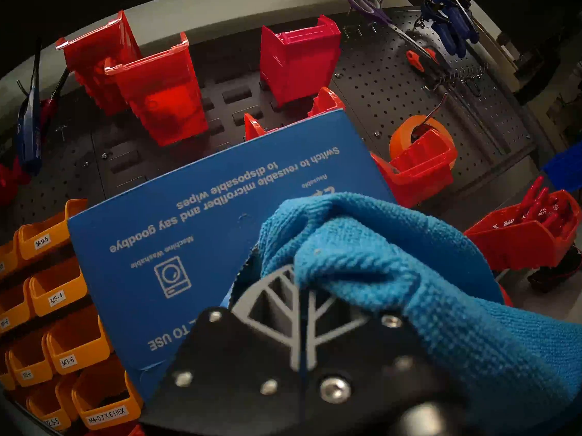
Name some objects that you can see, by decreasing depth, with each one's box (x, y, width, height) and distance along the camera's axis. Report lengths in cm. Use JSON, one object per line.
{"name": "red plastic bin", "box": [260, 15, 81, 91], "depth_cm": 36.0}
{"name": "red plastic bin", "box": [307, 86, 38, 31], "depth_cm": 28.9}
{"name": "red plastic bin", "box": [464, 190, 118, 81], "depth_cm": 28.4}
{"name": "red plastic bin", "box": [104, 32, 104, 114], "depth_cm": 27.9}
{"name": "red plastic bin", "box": [371, 128, 87, 80], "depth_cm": 27.2}
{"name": "red plastic bin", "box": [56, 11, 85, 104], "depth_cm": 26.8}
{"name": "yellow plastic bin", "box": [72, 355, 71, 75], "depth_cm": 25.7}
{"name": "blue cardboard box", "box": [68, 110, 327, 290], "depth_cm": 12.5}

